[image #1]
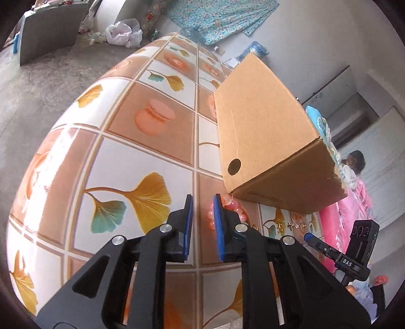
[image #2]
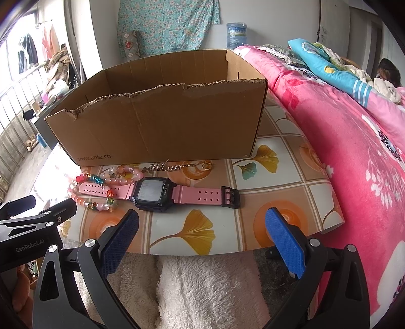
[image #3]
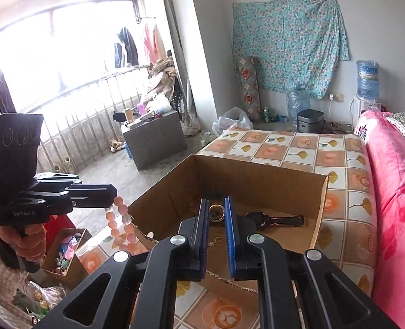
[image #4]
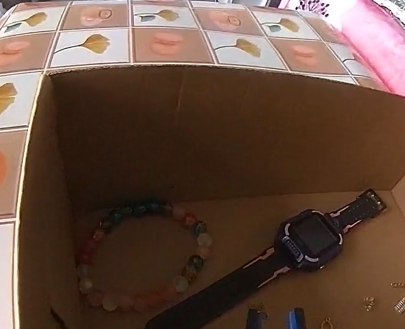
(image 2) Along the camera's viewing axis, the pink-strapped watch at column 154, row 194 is 16.7cm out.
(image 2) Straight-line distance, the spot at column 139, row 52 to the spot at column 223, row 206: 221.0cm.
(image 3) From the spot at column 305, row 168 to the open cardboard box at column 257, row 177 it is 20.6cm.
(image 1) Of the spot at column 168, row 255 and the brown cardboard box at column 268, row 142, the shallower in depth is the spot at column 168, row 255.
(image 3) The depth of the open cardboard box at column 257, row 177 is 35.6cm.
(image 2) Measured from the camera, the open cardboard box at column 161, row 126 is 16.8cm away.
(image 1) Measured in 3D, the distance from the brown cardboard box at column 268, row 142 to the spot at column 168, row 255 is 11.4cm.
